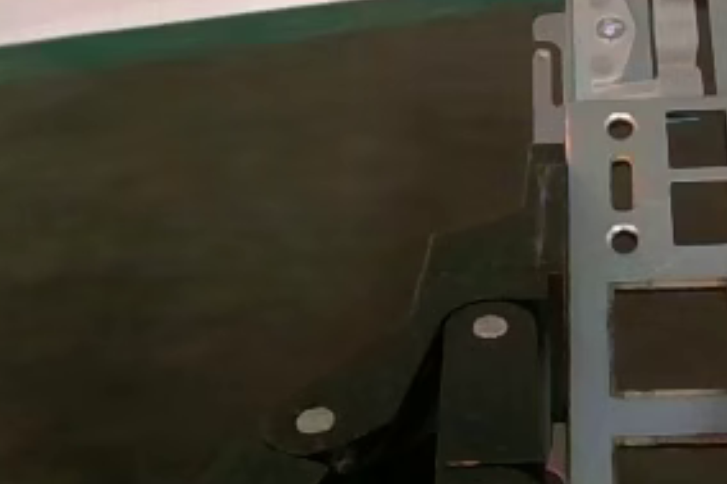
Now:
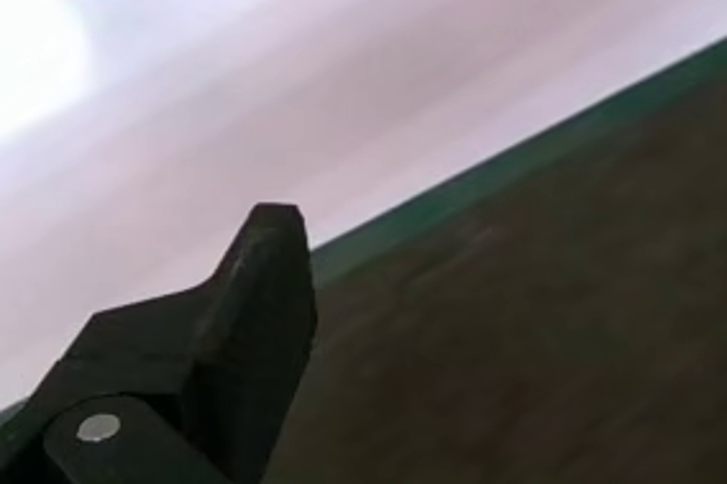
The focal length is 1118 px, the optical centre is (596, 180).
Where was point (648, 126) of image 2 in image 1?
[114, 98]
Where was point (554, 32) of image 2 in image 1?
out of view
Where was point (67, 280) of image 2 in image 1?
out of view
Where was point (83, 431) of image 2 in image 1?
on the gripper
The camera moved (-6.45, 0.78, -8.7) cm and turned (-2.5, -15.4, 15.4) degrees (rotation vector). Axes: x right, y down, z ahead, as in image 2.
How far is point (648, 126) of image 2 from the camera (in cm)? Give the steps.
Match in image 1: (114, 98)
Lens distortion: small
Without the rotation = (114, 98) rotated by (2.5, 15.4, -15.4) degrees = (426, 140)
Shift in x = 426 - 648 = -222 px
Pixels from centre = 426 - 596 = -170 px
Depth = (focal length * move right - pixels from centre * move ahead) / shift = (1118 * (-6.45) - (-170) * (-8.7)) / (-222) = (-7211.1 - 1479) / (-222) = -8690.1 / (-222) = 39.1 cm
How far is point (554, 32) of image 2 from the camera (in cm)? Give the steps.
Match in image 1: out of view, so can't triangulate
Estimated depth: about 54.1 cm
